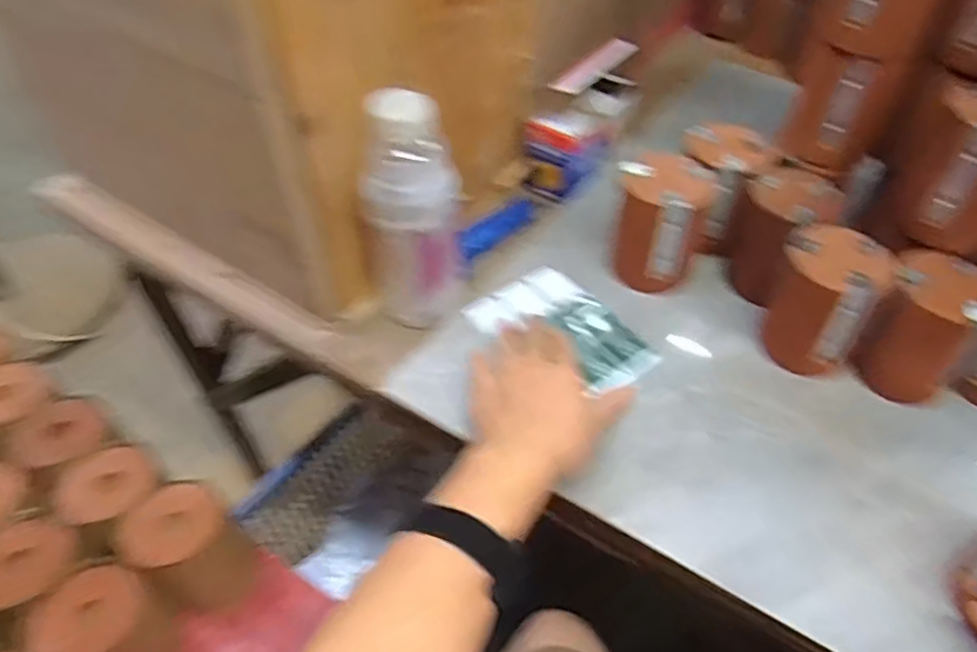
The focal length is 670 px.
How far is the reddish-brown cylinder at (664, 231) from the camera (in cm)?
60.4
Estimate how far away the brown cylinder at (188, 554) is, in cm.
63.6
